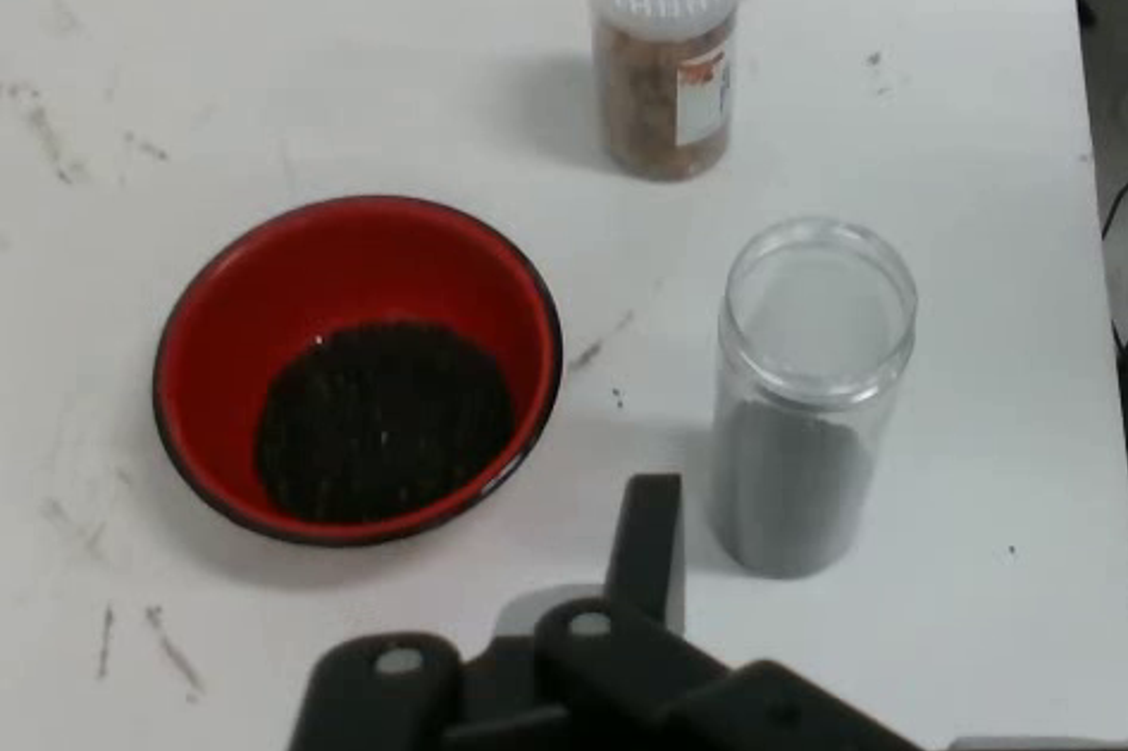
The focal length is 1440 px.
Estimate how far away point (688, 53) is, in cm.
61.0
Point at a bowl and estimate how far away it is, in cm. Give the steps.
Location: (361, 249)
Endpoints: (156, 370), (561, 370)
Size in pixels = 561 - 156 = 405 px
Real size ~ 15.7 cm
Distance from the camera = focal length * real size / size in pixels = 1440 * 15.7 / 405 = 55.8 cm
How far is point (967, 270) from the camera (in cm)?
67.7
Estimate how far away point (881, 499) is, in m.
0.620
